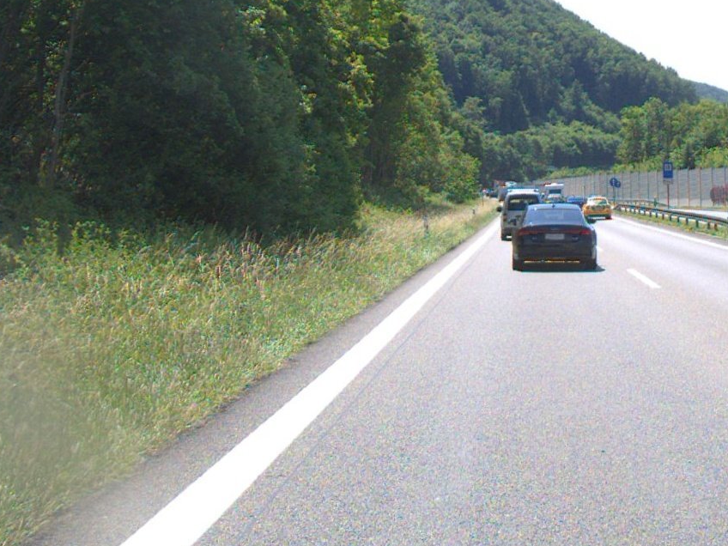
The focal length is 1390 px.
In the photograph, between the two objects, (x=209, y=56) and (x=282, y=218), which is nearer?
(x=209, y=56)

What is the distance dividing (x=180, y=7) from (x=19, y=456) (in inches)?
813

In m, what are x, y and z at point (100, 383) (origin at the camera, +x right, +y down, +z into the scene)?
(-1.80, 0.72, 9.96)

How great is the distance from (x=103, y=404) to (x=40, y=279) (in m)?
9.33

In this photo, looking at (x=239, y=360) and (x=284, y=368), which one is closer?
(x=239, y=360)

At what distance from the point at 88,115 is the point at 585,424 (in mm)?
17511

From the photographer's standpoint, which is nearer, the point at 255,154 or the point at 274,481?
the point at 274,481

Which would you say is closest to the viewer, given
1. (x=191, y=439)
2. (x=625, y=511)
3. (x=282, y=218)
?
(x=625, y=511)

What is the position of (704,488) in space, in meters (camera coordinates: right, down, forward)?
(1.82, 1.11, 7.34)

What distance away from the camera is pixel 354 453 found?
8.65 meters

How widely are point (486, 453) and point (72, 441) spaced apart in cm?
241

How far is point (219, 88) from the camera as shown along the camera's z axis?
2502cm

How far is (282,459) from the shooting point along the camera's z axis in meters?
8.41

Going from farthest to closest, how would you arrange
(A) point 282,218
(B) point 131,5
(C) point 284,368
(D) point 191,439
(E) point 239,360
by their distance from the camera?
1. (A) point 282,218
2. (B) point 131,5
3. (C) point 284,368
4. (E) point 239,360
5. (D) point 191,439

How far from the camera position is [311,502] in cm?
717

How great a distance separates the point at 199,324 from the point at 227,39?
48.4 ft

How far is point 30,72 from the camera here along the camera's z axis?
91.8 ft

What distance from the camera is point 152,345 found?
39.8 ft

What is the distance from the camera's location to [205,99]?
2555cm

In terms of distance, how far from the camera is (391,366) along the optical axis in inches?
508

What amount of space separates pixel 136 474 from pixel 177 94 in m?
19.3

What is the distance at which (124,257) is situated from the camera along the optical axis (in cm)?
1953

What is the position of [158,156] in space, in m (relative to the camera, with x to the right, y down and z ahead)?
(-3.86, -2.11, 26.83)
